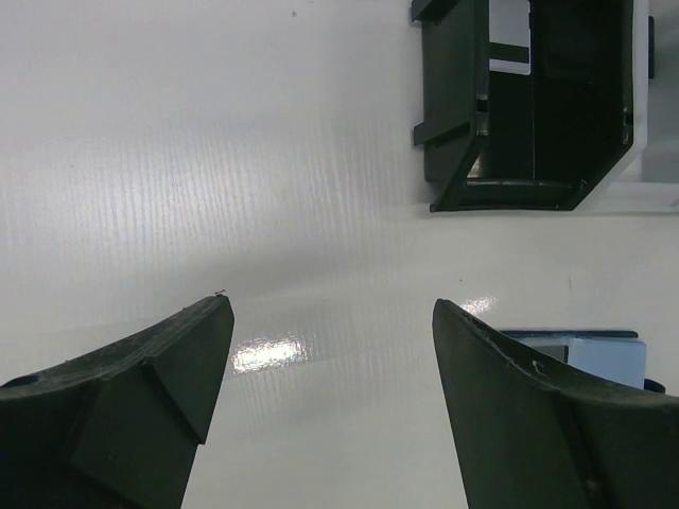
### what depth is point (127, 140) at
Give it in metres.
Estimated at 0.250 metres.

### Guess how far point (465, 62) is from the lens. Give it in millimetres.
238 millimetres or so.

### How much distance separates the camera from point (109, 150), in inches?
Maybe 9.7 inches.

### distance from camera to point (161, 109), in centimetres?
It's 25.5 centimetres away.

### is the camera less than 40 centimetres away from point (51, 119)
yes

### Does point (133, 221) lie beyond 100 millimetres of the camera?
yes

